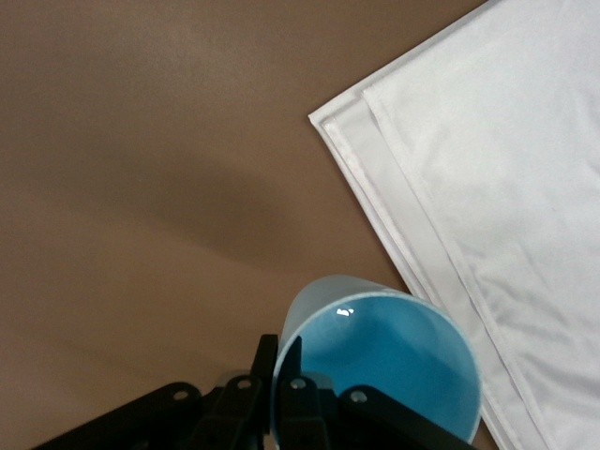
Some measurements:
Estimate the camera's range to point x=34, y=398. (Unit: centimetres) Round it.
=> About 39 centimeters
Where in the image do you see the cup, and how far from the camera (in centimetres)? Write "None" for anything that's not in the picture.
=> x=384, y=369, 19 centimeters
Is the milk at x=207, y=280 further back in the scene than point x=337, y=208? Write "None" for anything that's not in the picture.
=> None
